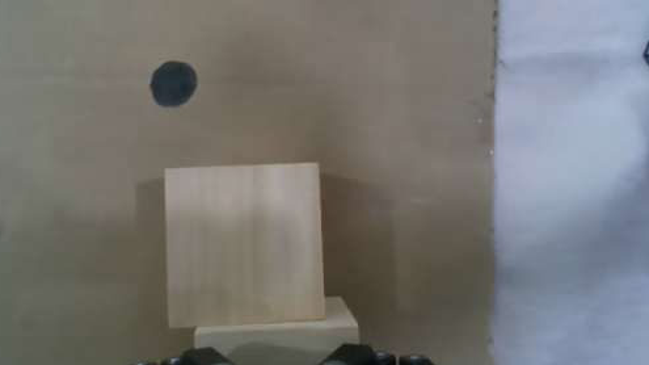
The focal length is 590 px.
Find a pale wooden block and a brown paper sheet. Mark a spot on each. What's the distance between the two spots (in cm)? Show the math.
Pale wooden block: at (241, 209), depth ≈ 19.2 cm
Brown paper sheet: at (334, 45), depth ≈ 28.9 cm
Gap across the image ≈ 8.6 cm
Depth gap = 28.9 − 19.2 = 9.7 cm
Distance = √(gap across the image² + depth gap²) = √(8.6² + 9.7²) = 13.0 cm
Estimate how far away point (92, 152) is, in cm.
28.2
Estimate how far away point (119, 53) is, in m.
0.28
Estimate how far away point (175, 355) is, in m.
0.28
